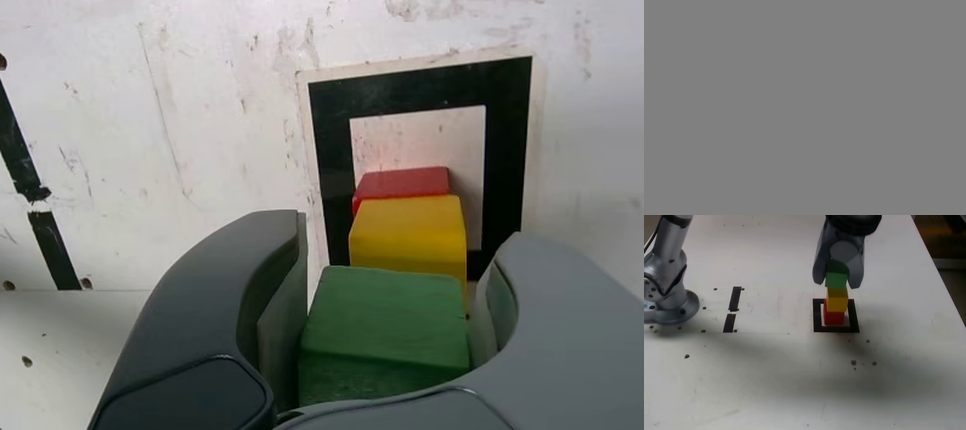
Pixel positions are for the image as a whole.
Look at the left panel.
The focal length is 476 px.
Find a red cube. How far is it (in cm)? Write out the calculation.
Location: (401, 180)
Opposite edges: (354, 193), (449, 175)
Span in pixels = √((449 - 354)² + (193 - 175)²) = 97 px
True span ≈ 4.4 cm
Depth = focal length × true span / span in pixels = 476 × 4.4 / 97 = 21.6 cm
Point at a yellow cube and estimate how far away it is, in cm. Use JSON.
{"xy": [406, 236], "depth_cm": 16.6}
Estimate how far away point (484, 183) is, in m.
0.22
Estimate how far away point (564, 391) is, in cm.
6.4
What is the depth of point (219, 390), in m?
0.07
